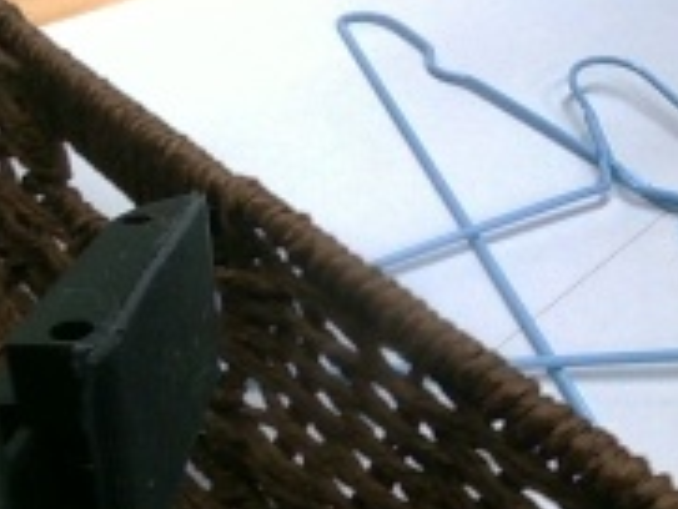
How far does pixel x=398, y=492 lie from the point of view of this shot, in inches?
About 6.9 inches.
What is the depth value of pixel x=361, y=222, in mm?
About 346 millimetres.
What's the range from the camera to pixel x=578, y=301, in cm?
About 31.8 centimetres.
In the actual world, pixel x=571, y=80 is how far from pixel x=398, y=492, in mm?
About 302 millimetres.
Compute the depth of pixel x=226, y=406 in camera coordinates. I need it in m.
About 0.216 metres.
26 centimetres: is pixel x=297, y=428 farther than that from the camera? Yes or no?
No.
